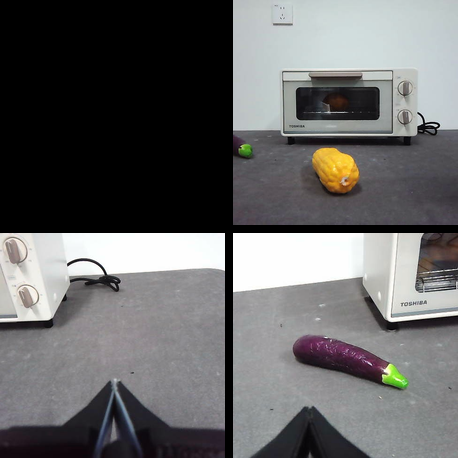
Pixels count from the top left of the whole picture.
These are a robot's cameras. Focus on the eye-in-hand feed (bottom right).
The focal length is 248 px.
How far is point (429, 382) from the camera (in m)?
0.316
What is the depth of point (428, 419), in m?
0.267
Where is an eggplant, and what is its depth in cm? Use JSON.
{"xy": [348, 360], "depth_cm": 33.1}
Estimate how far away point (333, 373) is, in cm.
35.4
